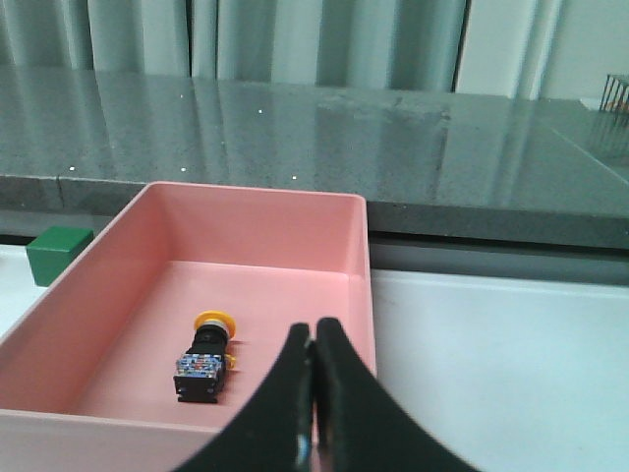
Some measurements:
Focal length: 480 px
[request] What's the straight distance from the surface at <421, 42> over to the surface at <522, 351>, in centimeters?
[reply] About 81.6 cm.
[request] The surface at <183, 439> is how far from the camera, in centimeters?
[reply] The depth is 26.3 cm.
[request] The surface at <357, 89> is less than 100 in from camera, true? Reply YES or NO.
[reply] YES
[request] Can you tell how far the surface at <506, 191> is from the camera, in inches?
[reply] Depth: 23.2 in.
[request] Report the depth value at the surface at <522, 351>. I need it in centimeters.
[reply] Close to 47.7 cm.
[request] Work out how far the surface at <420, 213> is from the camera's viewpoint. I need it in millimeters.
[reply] Roughly 550 mm from the viewpoint.
